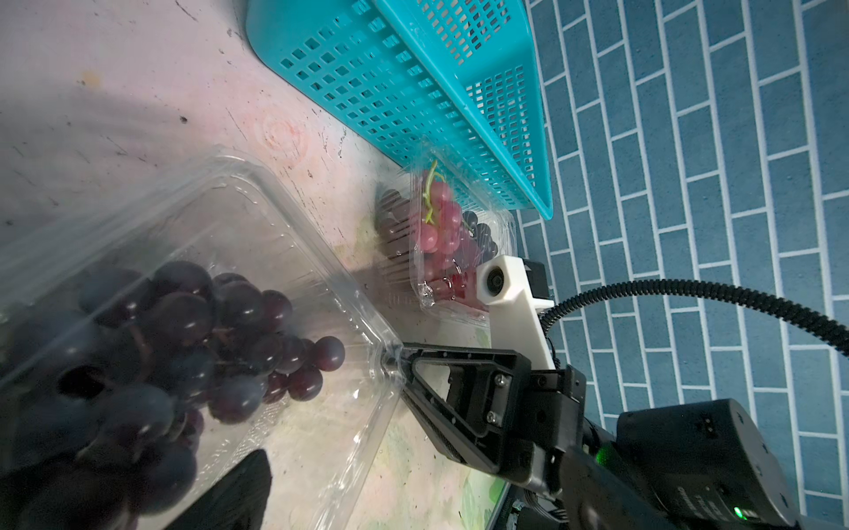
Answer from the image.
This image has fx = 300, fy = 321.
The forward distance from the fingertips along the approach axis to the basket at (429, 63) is 12.1 centimeters.
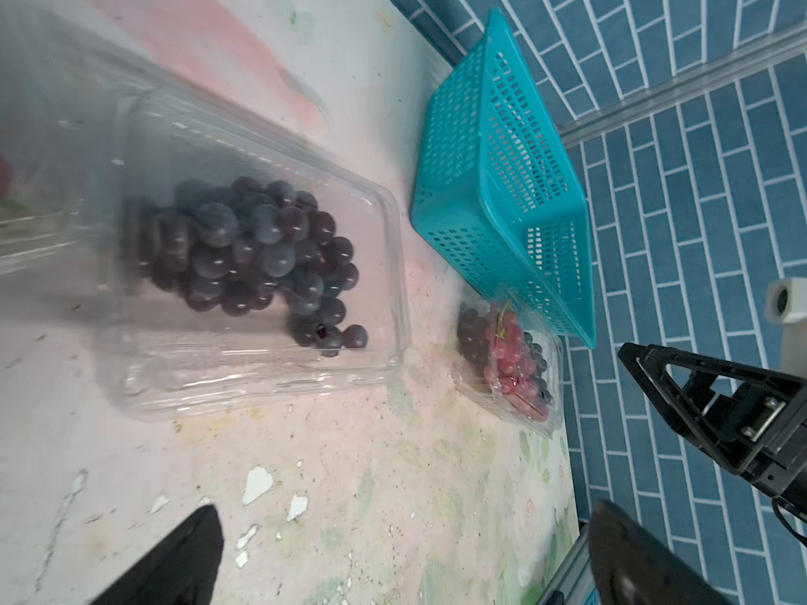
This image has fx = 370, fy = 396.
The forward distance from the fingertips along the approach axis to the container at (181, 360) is 10.8 centimeters.
